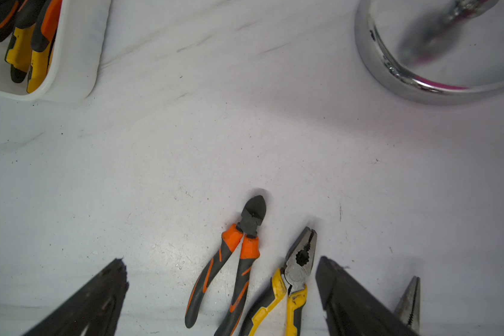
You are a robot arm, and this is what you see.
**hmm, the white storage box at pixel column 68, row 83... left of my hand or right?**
Left

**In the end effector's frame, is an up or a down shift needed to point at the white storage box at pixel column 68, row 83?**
Up

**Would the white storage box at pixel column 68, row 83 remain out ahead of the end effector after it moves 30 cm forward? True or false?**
False

